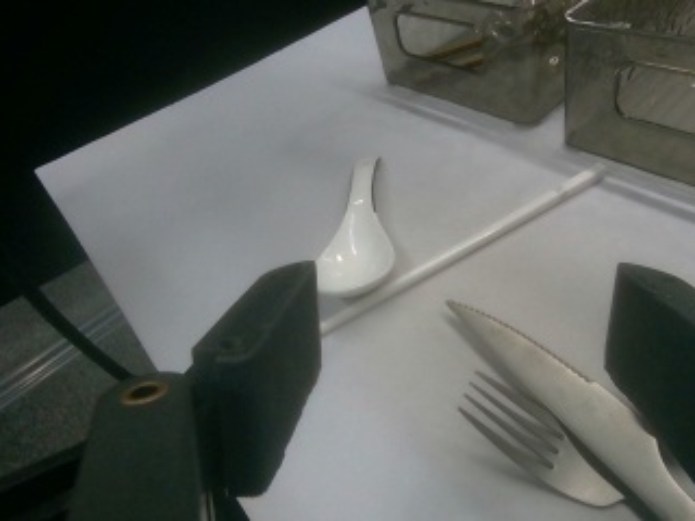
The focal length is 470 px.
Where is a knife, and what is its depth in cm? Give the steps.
Location: (583, 404)
Edge pixels: (565, 423), (599, 387)
Size in pixels = sqrt((599 - 565)^2 + (423 - 387)^2) = 50 px
Physical size: about 1.9 cm
Distance from the camera = focal length * physical size / size in pixels = 470 * 1.9 / 50 = 17.9 cm
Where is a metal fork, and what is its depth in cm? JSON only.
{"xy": [548, 454], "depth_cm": 16.8}
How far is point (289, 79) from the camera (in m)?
0.433
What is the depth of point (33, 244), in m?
1.115
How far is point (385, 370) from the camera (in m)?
0.208
